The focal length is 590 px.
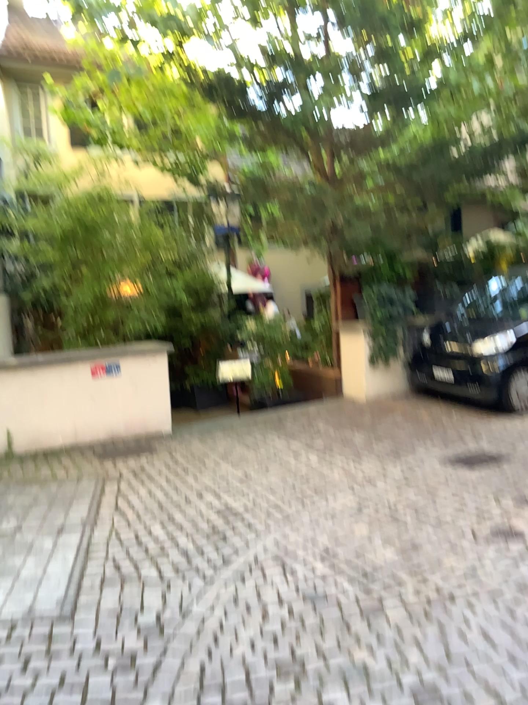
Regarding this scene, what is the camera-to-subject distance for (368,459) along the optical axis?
469 centimetres

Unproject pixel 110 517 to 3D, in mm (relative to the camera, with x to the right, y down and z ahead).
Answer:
(-974, 1101, 3744)

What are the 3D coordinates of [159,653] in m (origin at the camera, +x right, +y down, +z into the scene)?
(-0.42, 1.24, 2.37)

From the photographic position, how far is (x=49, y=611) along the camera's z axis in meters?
2.69

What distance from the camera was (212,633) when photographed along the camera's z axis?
2504mm

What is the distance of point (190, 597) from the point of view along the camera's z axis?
2.82m

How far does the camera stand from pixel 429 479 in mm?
4168

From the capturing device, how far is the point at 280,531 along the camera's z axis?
3.49m

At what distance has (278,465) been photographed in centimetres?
467

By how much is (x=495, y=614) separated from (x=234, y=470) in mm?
2354

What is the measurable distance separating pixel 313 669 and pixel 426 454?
9.15ft

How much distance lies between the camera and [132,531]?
356 centimetres

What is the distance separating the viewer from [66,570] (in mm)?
3086

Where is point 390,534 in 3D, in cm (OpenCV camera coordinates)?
(74, 109, 339)

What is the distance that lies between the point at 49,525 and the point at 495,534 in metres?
2.68
